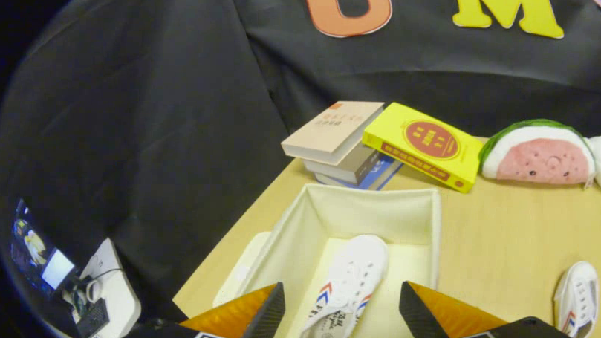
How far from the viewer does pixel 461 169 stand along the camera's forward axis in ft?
1.297

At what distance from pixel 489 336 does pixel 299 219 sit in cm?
29.5

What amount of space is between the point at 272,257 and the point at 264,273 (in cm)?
2.5

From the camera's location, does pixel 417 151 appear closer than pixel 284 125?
Yes

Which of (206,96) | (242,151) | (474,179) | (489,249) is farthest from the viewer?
(242,151)

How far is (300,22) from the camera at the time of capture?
71.8 centimetres

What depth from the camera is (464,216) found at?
354 mm

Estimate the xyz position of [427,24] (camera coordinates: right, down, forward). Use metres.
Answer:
(0.342, -0.509, 0.510)

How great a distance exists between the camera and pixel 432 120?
505 mm

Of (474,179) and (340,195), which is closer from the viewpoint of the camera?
(340,195)

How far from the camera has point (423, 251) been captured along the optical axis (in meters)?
0.330

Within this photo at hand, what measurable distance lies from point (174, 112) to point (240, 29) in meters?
0.463

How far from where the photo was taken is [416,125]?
19.40 inches

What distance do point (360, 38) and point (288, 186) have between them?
0.588m

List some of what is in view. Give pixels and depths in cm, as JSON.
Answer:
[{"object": "open cream fabric storage box", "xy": [415, 208], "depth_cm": 28.5}, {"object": "watermelon-slice plush", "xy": [545, 156], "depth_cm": 28.2}, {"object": "box lid", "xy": [241, 267], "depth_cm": 43.6}, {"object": "yellow book", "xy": [426, 145], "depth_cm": 44.8}]

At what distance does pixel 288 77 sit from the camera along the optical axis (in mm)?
889

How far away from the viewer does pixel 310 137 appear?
0.557 meters

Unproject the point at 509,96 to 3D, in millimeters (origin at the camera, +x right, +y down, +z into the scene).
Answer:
(611, -276, 481)
